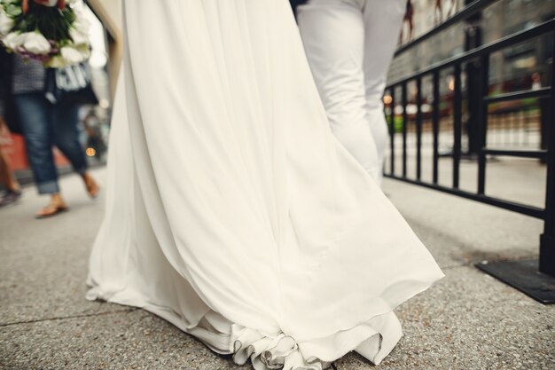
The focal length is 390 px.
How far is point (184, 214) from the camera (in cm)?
102.1
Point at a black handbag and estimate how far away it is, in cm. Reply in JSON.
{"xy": [70, 85], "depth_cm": 262.2}
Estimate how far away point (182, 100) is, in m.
1.04
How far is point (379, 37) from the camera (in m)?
1.46
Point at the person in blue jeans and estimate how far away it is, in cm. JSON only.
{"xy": [47, 134], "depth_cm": 266.2}
